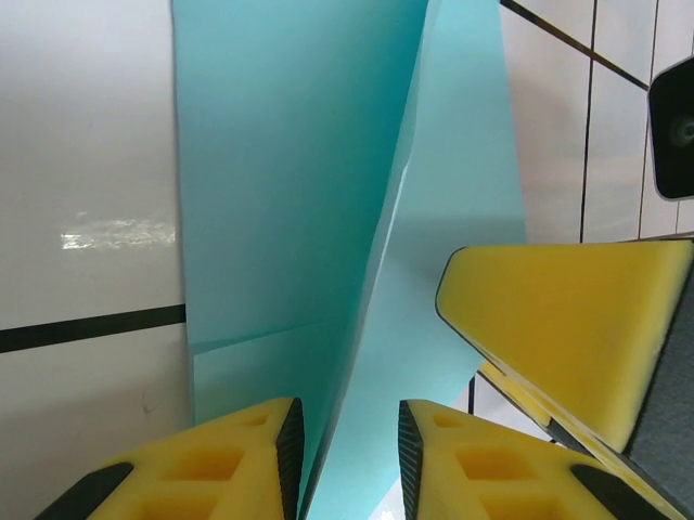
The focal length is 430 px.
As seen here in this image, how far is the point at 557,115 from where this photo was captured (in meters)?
0.20

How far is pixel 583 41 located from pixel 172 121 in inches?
8.28

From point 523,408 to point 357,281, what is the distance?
2.64 inches

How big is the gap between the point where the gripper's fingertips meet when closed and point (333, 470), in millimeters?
27

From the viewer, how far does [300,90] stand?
105 mm

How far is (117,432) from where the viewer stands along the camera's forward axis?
0.277ft

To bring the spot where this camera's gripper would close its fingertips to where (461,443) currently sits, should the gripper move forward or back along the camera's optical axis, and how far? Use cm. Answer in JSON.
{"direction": "back", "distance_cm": 2.4}

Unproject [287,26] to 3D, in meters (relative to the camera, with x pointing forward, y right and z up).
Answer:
(0.101, -0.014, 0.056)

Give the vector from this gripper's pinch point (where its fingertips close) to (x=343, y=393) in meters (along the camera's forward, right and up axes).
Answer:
(0.017, -0.002, 0.000)

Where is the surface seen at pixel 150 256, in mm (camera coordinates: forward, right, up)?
(86, -39, 1)

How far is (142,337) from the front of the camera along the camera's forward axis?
0.09 m

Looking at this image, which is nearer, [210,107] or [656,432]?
[656,432]

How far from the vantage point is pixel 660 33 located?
283 millimetres

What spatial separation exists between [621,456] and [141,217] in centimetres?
9.4

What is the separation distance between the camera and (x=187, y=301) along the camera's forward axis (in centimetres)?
9.1

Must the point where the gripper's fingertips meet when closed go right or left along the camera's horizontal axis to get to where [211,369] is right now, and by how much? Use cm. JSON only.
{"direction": "left", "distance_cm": 3.1}

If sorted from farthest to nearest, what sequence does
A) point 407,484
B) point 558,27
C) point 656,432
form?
point 558,27 → point 407,484 → point 656,432

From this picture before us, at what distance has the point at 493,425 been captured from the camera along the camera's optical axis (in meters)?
0.08

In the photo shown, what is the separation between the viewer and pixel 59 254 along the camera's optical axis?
75 millimetres

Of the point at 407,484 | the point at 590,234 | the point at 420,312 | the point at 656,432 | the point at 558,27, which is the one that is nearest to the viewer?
the point at 656,432

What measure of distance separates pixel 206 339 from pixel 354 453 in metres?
0.05

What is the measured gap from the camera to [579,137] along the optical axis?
0.703 feet

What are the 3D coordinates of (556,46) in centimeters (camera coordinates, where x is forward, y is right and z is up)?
(19.0, 9.5, 9.7)

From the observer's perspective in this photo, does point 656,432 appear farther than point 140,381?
No

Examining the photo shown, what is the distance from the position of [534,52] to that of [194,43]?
14.8 cm

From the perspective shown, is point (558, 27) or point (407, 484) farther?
point (558, 27)

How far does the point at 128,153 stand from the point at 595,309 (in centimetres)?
8.8
